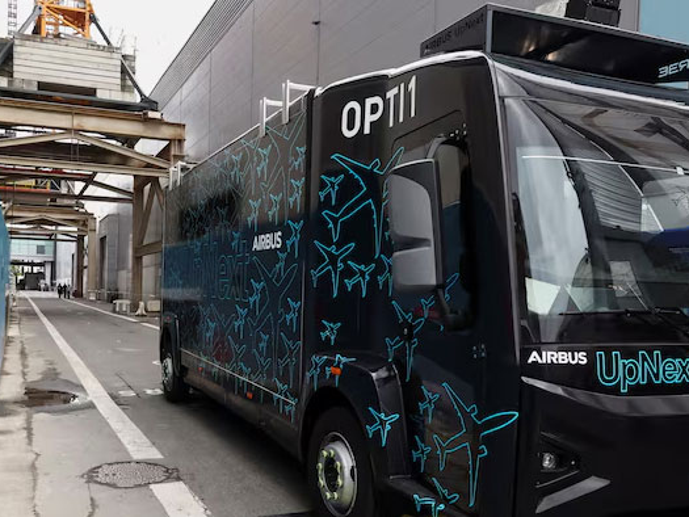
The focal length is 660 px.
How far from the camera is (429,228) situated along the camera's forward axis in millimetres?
3195

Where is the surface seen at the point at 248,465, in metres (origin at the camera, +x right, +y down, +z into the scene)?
(-0.91, 1.97, 6.26)

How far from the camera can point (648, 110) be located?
3436 millimetres

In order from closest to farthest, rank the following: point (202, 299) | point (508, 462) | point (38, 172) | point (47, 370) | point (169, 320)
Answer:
point (508, 462), point (202, 299), point (169, 320), point (47, 370), point (38, 172)

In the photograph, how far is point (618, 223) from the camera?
10.4ft

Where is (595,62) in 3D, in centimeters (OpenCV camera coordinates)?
(148, -116, 390)

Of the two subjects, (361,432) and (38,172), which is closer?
(361,432)

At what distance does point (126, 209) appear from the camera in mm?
49666

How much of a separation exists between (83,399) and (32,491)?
430 cm

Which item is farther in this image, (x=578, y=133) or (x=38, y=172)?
(x=38, y=172)

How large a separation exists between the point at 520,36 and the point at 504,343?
189cm

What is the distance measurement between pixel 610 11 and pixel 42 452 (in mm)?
6479

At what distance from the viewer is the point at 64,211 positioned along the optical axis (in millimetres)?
53733

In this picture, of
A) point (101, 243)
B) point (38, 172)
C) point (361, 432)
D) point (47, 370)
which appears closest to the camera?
point (361, 432)

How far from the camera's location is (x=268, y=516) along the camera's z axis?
4882mm

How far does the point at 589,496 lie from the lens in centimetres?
283

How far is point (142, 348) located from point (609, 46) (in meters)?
15.1

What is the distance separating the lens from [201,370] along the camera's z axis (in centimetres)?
754

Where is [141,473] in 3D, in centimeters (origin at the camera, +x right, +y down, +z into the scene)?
(-184, 194, 593)

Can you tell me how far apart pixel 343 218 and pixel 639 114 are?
6.15 feet

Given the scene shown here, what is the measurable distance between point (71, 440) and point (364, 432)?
15.0 ft

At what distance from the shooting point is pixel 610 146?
328 centimetres
